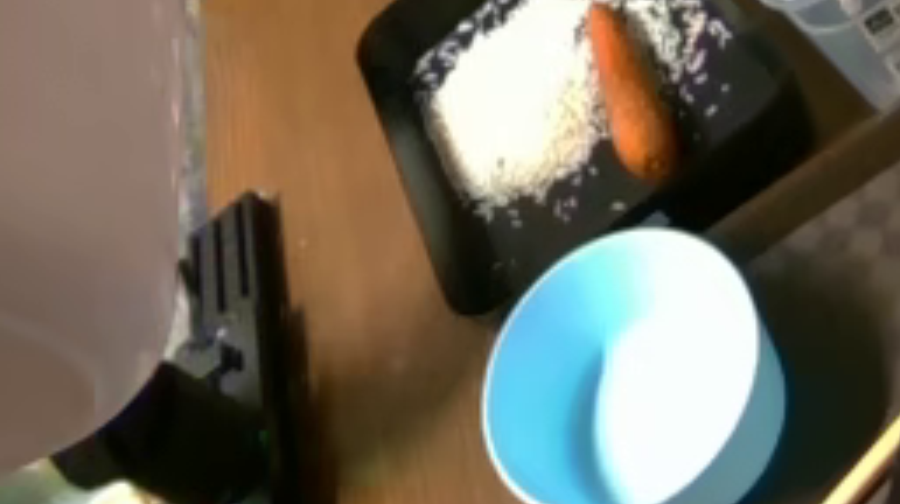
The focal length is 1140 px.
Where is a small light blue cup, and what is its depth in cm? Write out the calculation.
Position in the image: (635, 390)
Edges: (485, 381), (782, 381)
Apparent span = 782 - 485 = 297 px
Real span ≈ 11.9 cm
Distance = focal length * real span / apparent span = 1140 * 11.9 / 297 = 45.7 cm
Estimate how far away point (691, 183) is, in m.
0.488
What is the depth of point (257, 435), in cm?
59.1
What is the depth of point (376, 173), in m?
0.700
